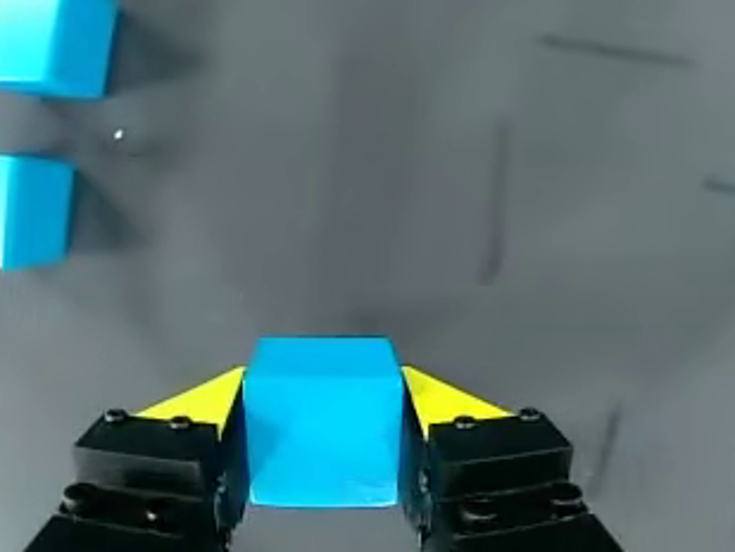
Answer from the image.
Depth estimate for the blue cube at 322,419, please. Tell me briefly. Looks like 3.8 inches.
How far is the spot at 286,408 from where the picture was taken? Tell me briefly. 3.8 inches from the camera.
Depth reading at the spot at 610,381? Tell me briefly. The spot at 610,381 sits about 5.4 inches away.
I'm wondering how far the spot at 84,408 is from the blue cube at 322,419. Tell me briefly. My estimate is 3.8 inches.
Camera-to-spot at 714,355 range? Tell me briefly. About 5.3 inches.
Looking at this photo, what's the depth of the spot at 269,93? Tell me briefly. Maybe 5.0 inches.
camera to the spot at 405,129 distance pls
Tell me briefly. That's 5.0 inches.
